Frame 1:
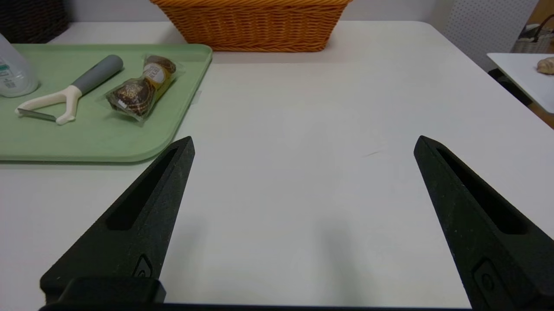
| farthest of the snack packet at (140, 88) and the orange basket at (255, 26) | the orange basket |
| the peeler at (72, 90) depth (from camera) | 336 mm |
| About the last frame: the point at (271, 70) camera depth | 400 mm |
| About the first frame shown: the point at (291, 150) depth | 274 mm |
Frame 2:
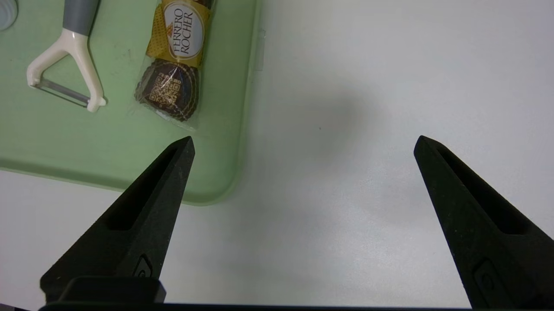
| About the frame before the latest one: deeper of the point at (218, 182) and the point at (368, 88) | the point at (368, 88) |
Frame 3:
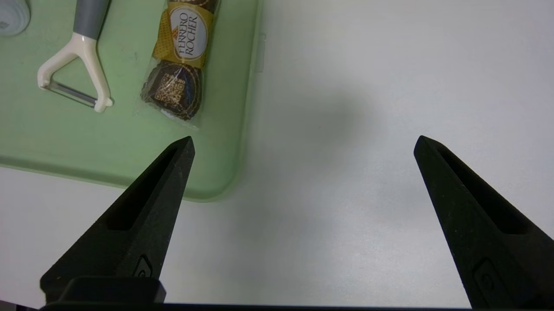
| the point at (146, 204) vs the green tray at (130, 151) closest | the point at (146, 204) |
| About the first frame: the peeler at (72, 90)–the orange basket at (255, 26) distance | 256 mm |
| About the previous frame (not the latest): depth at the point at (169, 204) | 91 mm |
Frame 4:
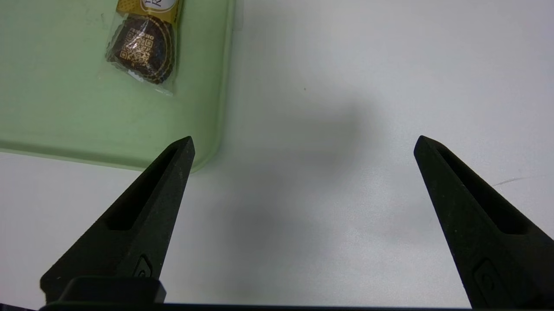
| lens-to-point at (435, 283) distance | 201 mm |
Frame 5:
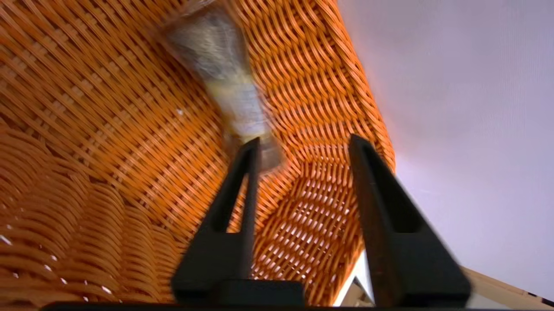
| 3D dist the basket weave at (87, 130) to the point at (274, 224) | 167 mm |
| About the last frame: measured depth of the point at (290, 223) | 258 mm |
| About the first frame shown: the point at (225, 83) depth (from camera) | 374 mm |
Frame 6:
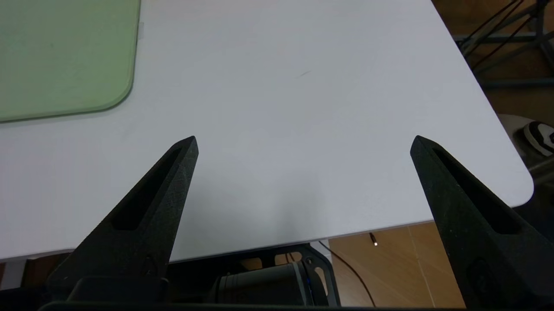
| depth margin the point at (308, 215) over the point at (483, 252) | 192 mm |
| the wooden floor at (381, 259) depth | 868 mm |
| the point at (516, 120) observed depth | 1157 mm |
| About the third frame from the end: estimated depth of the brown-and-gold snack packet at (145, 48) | 183 mm |
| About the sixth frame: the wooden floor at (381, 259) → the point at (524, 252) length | 893 mm |
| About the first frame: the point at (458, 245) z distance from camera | 86 mm |
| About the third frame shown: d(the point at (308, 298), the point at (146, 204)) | 200 mm |
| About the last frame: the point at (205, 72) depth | 333 mm |
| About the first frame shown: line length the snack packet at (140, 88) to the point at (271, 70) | 176 mm |
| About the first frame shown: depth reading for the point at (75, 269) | 61 mm |
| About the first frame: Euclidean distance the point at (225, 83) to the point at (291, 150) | 160 mm |
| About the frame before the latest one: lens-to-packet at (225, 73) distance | 190 mm |
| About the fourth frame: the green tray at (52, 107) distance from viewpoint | 230 mm |
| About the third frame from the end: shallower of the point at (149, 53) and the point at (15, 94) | the point at (149, 53) |
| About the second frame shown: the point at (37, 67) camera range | 239 mm |
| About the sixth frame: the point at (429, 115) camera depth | 312 mm |
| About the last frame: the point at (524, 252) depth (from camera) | 66 mm |
